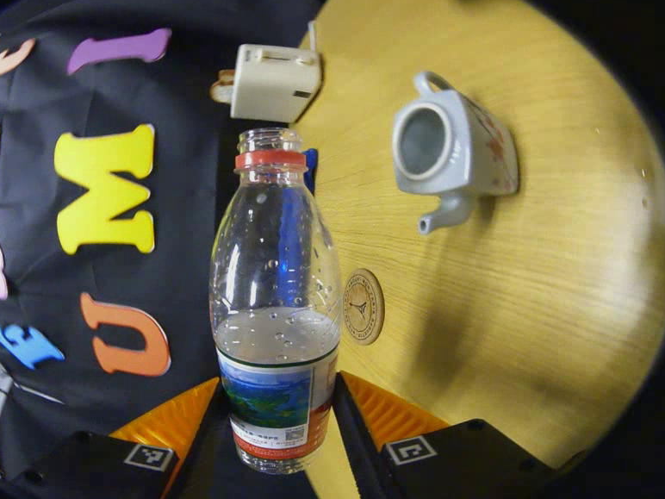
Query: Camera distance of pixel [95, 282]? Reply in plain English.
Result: That's 461 mm.
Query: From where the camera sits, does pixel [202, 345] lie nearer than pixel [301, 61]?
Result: Nope.
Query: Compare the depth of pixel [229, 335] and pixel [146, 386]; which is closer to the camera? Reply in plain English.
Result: Pixel [229, 335], it seems.
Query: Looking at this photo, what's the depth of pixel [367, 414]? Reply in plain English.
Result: 89 mm or so.
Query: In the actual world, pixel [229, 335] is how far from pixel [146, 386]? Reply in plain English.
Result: The distance is about 753 mm.
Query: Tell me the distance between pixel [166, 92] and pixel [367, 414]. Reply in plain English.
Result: ~658 mm
